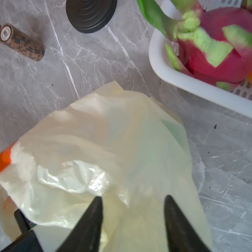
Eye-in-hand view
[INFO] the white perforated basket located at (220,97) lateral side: Right
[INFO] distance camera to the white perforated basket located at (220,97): 136 millimeters
